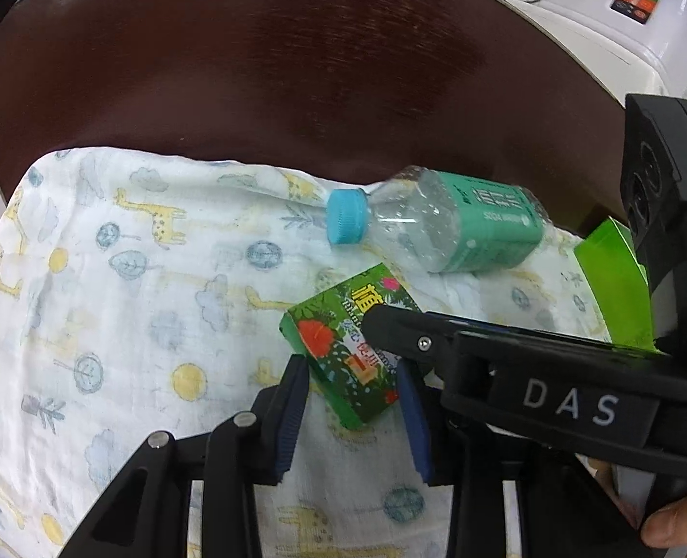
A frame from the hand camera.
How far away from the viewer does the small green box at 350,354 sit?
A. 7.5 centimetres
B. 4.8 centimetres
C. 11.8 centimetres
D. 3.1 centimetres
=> C
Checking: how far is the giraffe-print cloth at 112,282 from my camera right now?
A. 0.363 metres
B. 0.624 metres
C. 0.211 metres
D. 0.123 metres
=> D
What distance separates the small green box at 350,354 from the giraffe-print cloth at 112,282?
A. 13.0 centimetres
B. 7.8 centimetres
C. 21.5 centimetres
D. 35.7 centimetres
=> A
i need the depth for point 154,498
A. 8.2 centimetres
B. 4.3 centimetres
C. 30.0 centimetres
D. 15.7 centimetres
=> B
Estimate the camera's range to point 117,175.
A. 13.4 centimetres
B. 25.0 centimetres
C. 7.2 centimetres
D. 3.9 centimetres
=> A
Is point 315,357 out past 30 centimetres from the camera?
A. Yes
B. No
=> B
